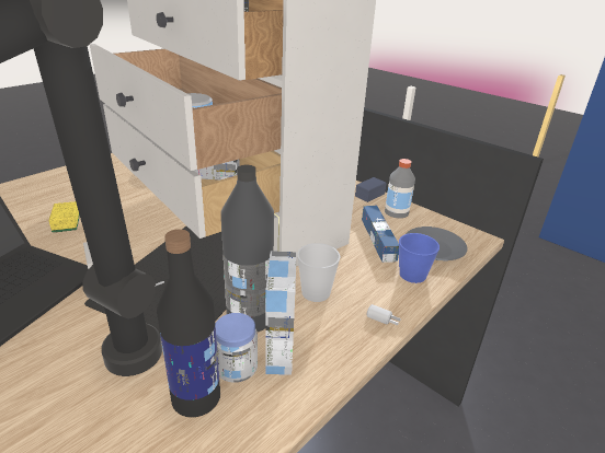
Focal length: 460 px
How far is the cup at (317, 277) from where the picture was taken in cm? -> ~87.6 cm
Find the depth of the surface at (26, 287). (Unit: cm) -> ~90.3 cm
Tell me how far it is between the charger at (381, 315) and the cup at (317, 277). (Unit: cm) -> ~14.2 cm
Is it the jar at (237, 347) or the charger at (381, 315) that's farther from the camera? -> The charger
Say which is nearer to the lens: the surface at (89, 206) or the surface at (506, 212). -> The surface at (89, 206)
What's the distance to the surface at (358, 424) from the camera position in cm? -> ~147.1 cm
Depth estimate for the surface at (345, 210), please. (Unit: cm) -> ~104.0 cm
